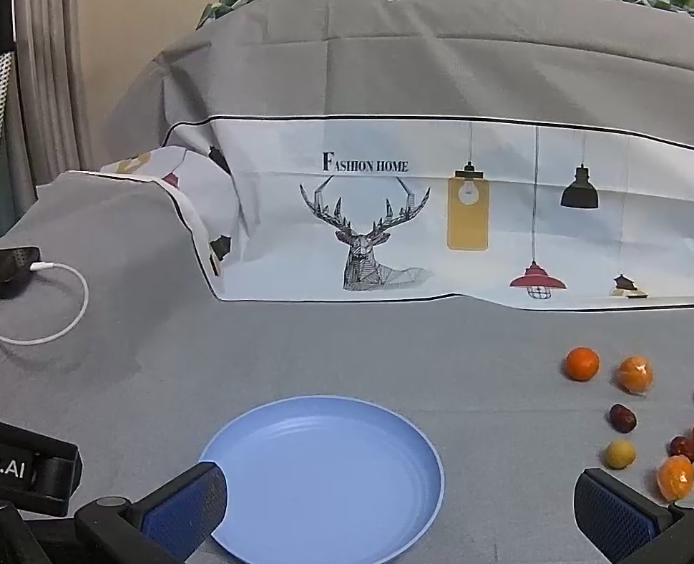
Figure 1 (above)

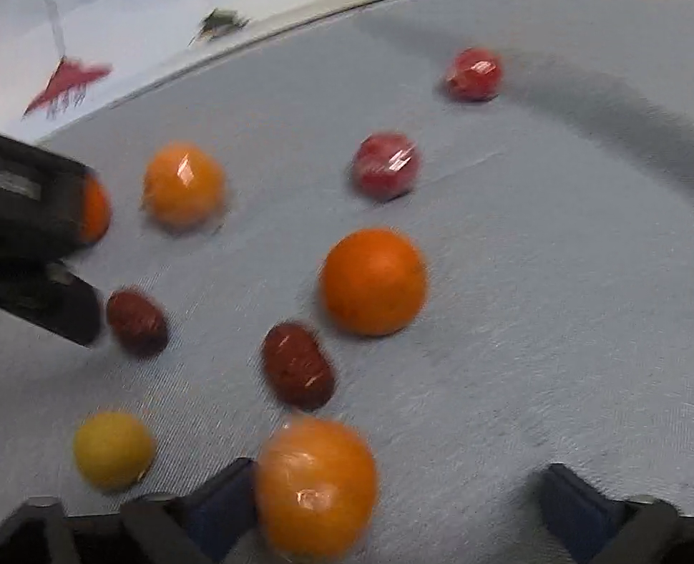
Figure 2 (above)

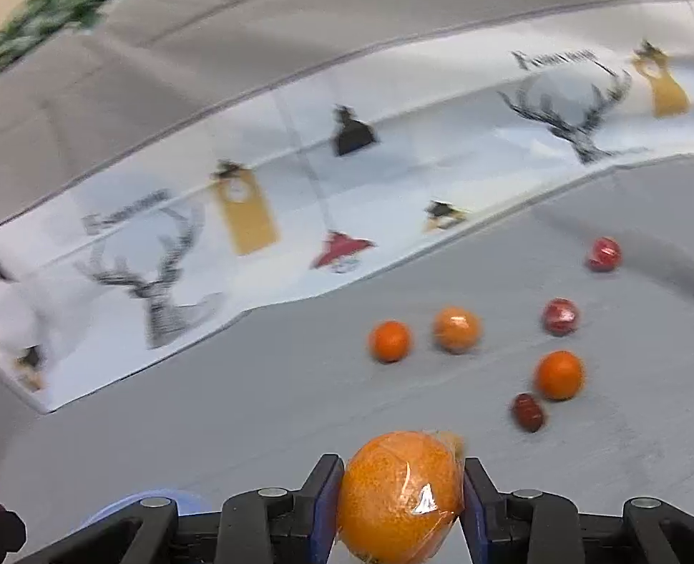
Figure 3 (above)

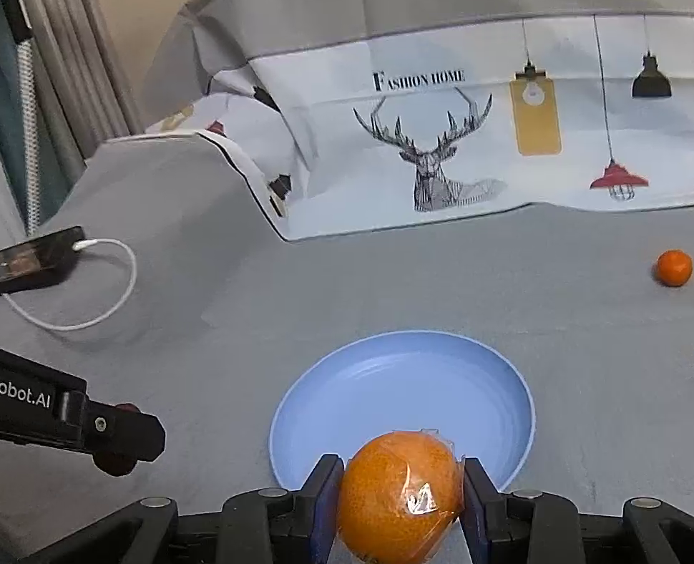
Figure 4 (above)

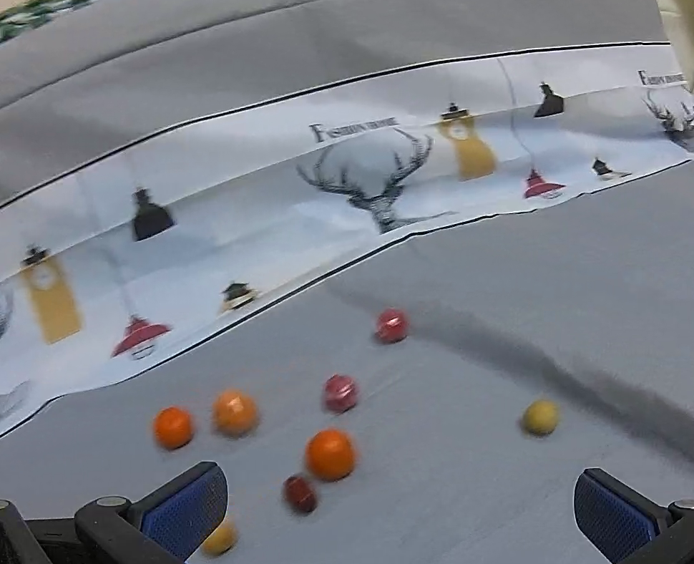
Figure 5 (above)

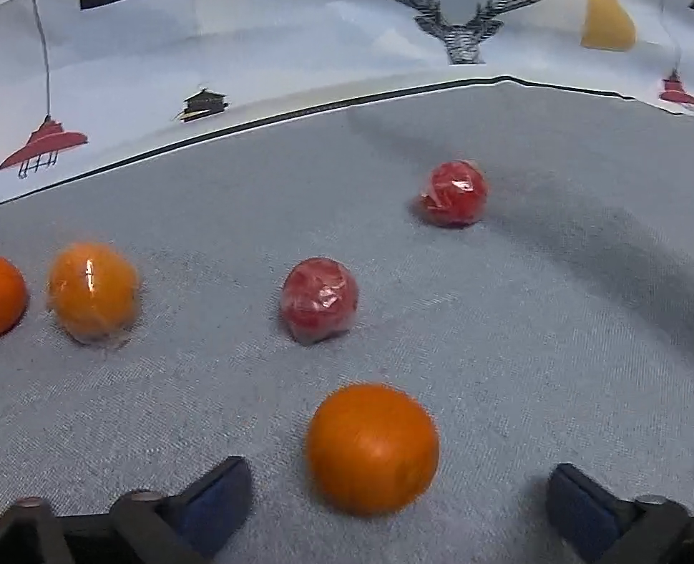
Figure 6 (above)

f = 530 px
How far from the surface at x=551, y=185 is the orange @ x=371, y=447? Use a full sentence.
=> The 3D distance between the orange @ x=371, y=447 and the surface at x=551, y=185 comes to 19.5 cm.
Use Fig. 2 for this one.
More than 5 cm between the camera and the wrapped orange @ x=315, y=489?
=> yes
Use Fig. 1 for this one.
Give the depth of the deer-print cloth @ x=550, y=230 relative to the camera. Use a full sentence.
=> The depth at the deer-print cloth @ x=550, y=230 is 75.1 cm.
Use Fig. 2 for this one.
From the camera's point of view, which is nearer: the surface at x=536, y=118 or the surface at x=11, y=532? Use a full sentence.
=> Between the surface at x=536, y=118 and the surface at x=11, y=532, the one closer to the camera is the surface at x=11, y=532.
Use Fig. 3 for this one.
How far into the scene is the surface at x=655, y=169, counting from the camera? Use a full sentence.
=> The photo places the surface at x=655, y=169 at a depth of 59.2 cm.
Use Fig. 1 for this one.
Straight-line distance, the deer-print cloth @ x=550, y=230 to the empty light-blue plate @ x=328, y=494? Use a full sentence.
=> In the real scene, the deer-print cloth @ x=550, y=230 and the empty light-blue plate @ x=328, y=494 are separated by 53.1 cm, point to point.
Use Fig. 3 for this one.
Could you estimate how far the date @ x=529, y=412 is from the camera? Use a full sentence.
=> The date @ x=529, y=412 has a depth from the camera of 37.0 cm.
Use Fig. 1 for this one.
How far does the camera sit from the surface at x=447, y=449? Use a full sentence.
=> The z-distance from the camera to the surface at x=447, y=449 is 45.4 cm.
